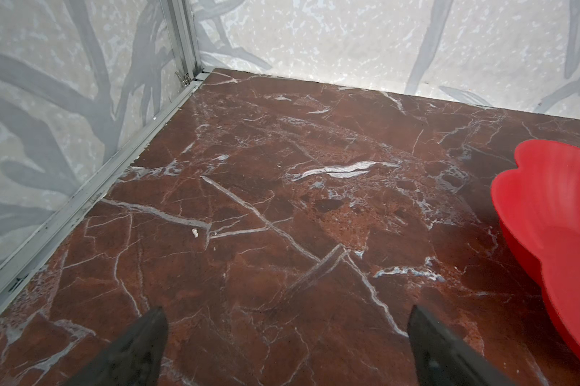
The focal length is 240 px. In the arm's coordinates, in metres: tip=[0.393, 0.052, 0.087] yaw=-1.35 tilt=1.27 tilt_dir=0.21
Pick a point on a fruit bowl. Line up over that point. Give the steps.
Fruit bowl: pixel (565, 200)
Where the gripper would land: (280, 368)
Gap right in the image ≈ 0.258 m
Gap up in the image ≈ 0.112 m
Image right, in the arm's axes = (cos(yaw), sin(yaw)) = (cos(-1.35), sin(-1.35)) = (0.219, -0.976)
Image up, in the arm's axes = (-sin(yaw), cos(yaw)) = (0.976, 0.219)
Move = gap right × image right + gap up × image up = 0.258 × (0.219, -0.976) + 0.112 × (0.976, 0.219) = (0.166, -0.227) m
Goal = tip + move = (0.393, 0.052) + (0.166, -0.227) = (0.559, -0.175) m
Length of the move = √(0.166² + (-0.227)²) = 0.281 m
Lined up to begin with (within 0.02 m)? 0.281 ≥ 0.02, so no
